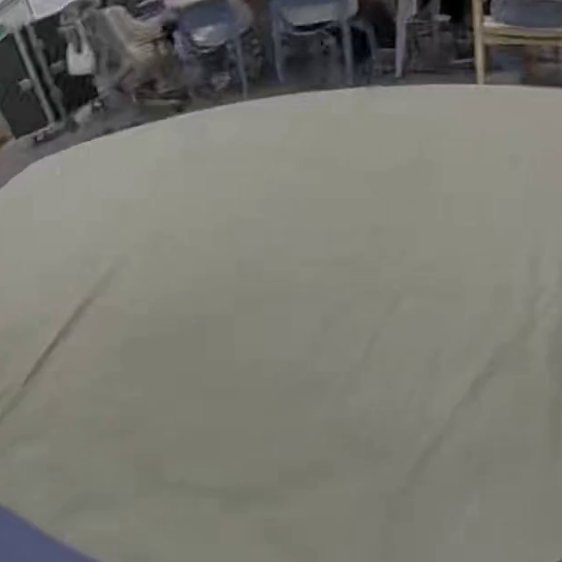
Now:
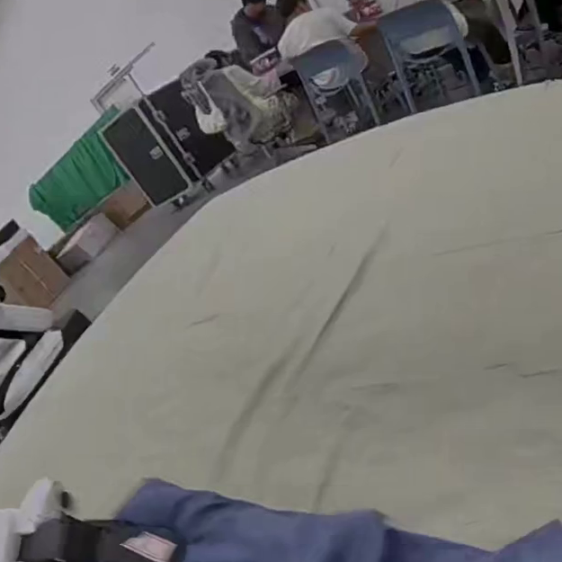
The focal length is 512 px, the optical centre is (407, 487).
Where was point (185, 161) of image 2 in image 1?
[52, 97]
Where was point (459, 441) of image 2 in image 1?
[90, 526]
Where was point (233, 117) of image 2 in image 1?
[103, 61]
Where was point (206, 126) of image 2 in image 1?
[75, 66]
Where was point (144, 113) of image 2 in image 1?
[23, 41]
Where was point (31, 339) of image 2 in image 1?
out of view
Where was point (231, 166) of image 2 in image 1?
[100, 106]
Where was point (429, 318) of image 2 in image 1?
[115, 370]
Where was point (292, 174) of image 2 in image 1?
[105, 150]
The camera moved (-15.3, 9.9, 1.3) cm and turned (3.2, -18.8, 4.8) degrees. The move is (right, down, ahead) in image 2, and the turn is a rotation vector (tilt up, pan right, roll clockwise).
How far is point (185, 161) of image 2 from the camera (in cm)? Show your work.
In image 1: (52, 97)
Lens distortion: too large to triangulate
Estimated depth ≈ 421.9 cm
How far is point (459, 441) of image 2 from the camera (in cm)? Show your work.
In image 1: (90, 526)
Lens distortion: too large to triangulate
Estimated depth ≈ 38.1 cm
